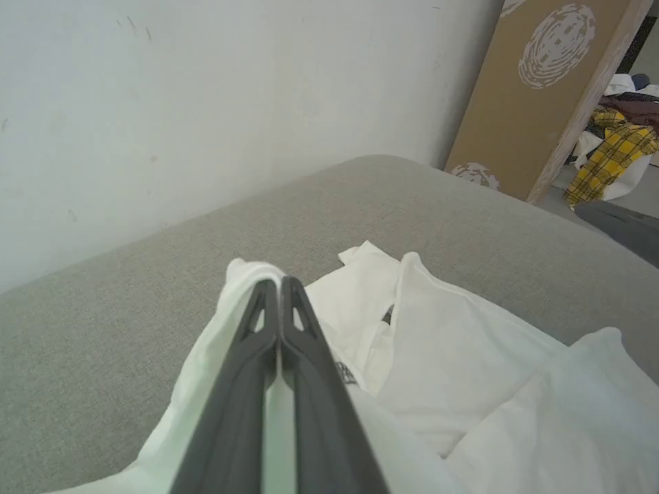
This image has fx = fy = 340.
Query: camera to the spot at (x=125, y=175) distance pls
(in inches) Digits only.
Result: 17.0
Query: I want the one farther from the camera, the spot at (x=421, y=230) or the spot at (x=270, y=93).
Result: spot at (x=270, y=93)
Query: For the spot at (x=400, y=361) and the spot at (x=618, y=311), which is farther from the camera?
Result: spot at (x=618, y=311)
